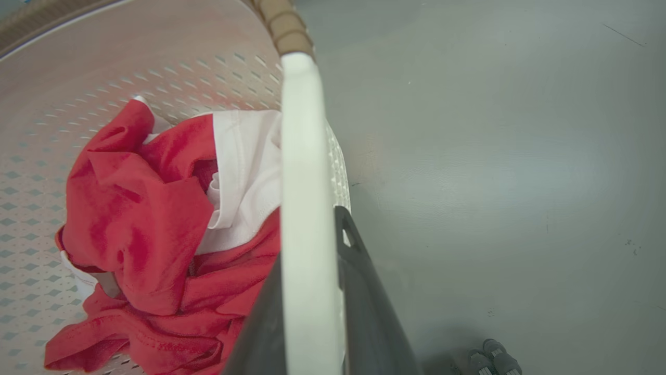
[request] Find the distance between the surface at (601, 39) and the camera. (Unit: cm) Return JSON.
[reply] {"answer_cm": 27.0}
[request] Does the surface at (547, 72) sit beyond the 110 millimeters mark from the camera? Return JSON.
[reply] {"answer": true}
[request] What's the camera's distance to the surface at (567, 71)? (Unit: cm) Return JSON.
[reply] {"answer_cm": 27.5}
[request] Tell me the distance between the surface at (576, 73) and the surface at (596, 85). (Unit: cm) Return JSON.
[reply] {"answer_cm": 2.5}
